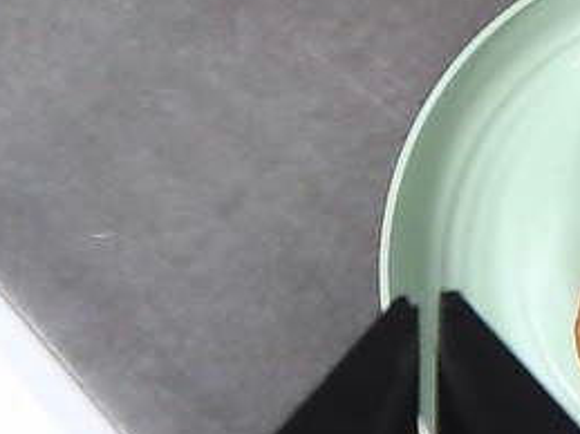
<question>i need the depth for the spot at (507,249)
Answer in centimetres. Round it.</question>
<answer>32 centimetres</answer>
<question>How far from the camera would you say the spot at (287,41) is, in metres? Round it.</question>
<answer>0.38 metres</answer>
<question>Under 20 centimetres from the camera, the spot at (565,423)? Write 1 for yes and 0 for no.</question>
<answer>1</answer>
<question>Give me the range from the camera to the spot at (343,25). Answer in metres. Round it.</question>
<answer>0.38 metres</answer>
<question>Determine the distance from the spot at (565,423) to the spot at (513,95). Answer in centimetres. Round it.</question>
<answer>25 centimetres</answer>
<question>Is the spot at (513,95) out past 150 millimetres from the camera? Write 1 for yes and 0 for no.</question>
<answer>1</answer>
